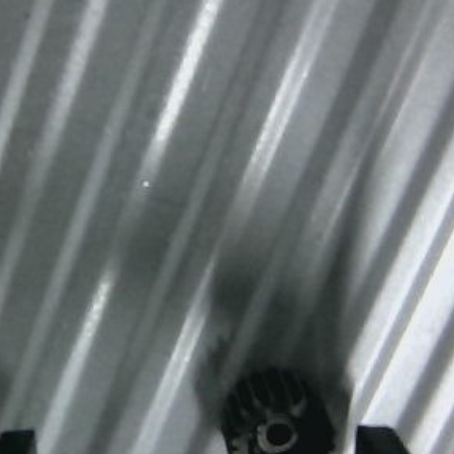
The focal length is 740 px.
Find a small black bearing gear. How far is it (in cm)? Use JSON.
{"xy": [274, 423], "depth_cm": 14.5}
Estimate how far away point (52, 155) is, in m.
0.142
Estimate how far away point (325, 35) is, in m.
0.138
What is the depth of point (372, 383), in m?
0.154
